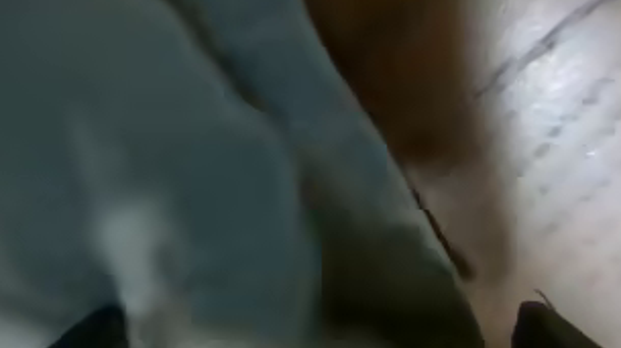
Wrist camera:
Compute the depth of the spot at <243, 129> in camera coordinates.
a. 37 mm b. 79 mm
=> b
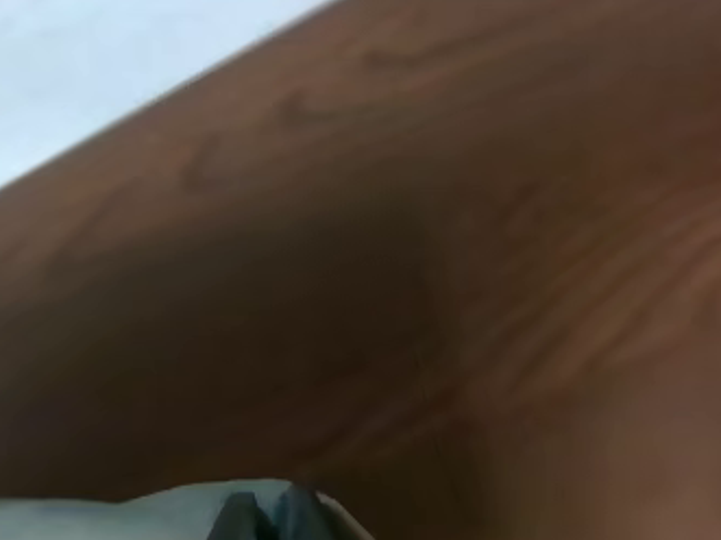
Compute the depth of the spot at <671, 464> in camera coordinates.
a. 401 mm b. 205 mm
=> a
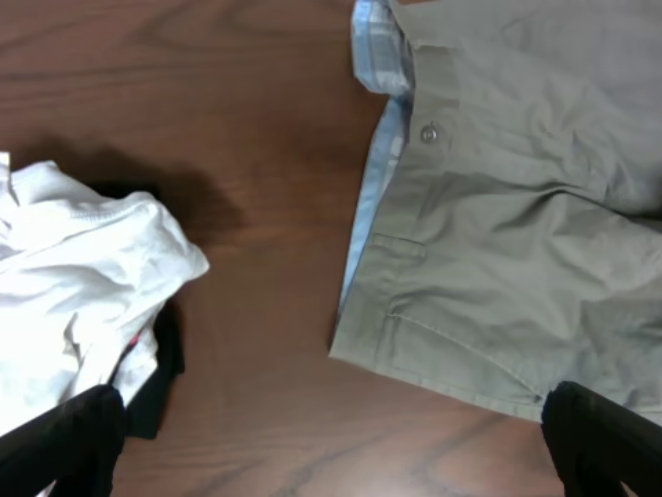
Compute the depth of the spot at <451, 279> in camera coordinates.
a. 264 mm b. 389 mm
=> b
